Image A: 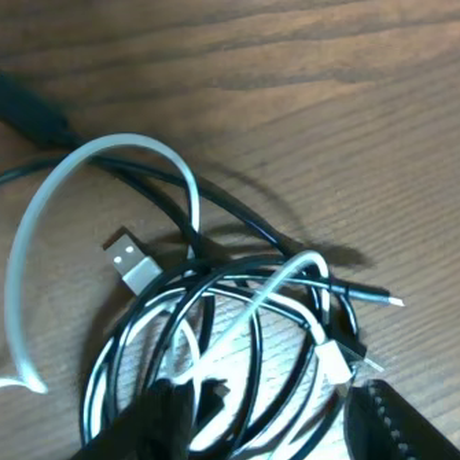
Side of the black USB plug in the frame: left.
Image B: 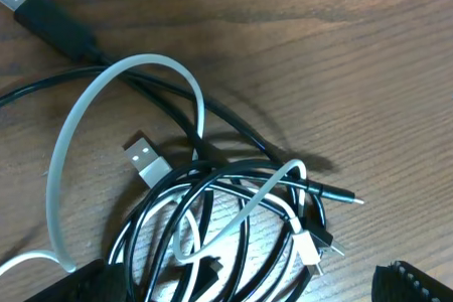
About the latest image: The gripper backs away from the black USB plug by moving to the right.
